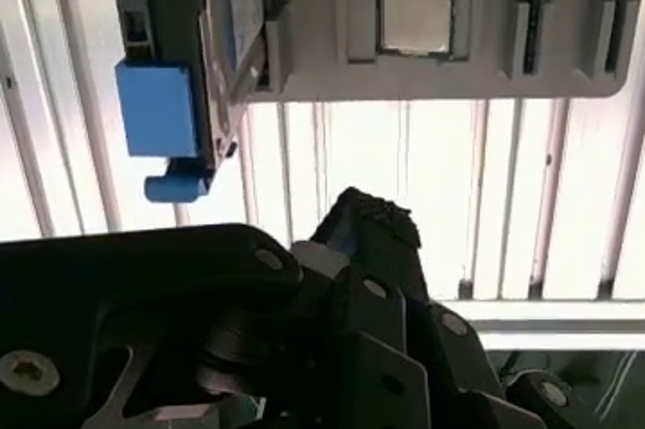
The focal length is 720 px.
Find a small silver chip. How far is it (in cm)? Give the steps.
Pixel: (417, 4)
Edge pixels: (381, 16), (451, 16)
Size in the image = 451 − 381 = 70 px
Physical size ≈ 3.1 cm
Depth = focal length × physical size ÷ size in the image = 720 × 3.1 ÷ 70 = 31.9 cm
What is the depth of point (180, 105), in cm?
19.8
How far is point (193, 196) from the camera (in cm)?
20.8
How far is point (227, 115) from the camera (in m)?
0.22
